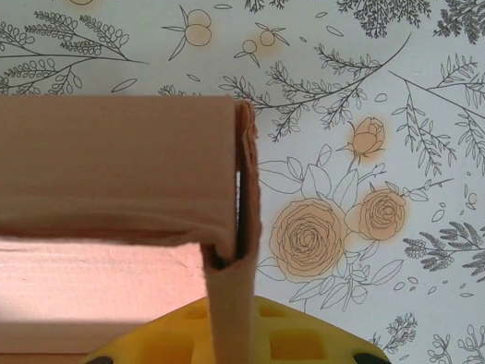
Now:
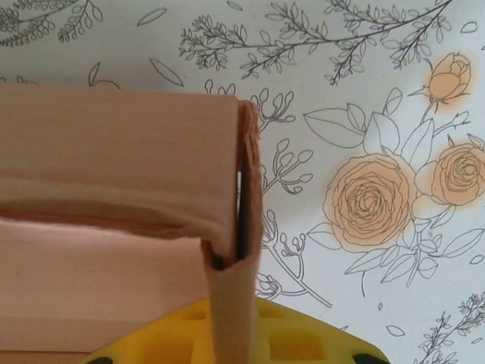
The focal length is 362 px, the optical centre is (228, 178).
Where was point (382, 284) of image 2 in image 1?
[322, 309]
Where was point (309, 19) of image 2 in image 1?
[254, 89]
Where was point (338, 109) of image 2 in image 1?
[280, 161]
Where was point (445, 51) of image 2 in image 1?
[364, 115]
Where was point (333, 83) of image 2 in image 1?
[275, 140]
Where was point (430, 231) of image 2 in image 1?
[359, 262]
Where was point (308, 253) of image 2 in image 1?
[257, 284]
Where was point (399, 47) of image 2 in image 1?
[327, 112]
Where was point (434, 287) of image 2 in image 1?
[366, 311]
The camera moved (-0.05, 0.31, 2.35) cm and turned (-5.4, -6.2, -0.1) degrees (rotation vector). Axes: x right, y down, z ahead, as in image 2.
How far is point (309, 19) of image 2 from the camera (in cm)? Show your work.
Match in image 1: (254, 89)
Lens distortion: small
Corrected for the turn = (254, 89) rotated by (5.4, 6.2, 0.1) degrees = (295, 50)
Parallax in y = 50 - 19 = 31 px
Pixels from centre = 50 - 178 = -128 px
Depth = (focal length · move down - pixels from centre · move ahead) / parallax = (362 · 0.31 - (-128) · 2.35) / 31 = (112.22 - (-300.8)) / 31 = 413.02 / 31 = 13.3 cm
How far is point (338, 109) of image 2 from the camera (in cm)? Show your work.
Match in image 1: (280, 161)
Lens distortion: small
Corrected for the turn = (280, 161) rotated by (5.4, 6.2, 0.1) degrees = (322, 126)
Parallax in y = 126 - 109 = 17 px
Pixels from centre = 126 - 178 = -52 px
Depth = (focal length · move down - pixels from centre · move ahead) / parallax = (362 · 0.31 - (-52) · 2.35) / 17 = (112.22 - (-122.2)) / 17 = 234.42 / 17 = 13.8 cm
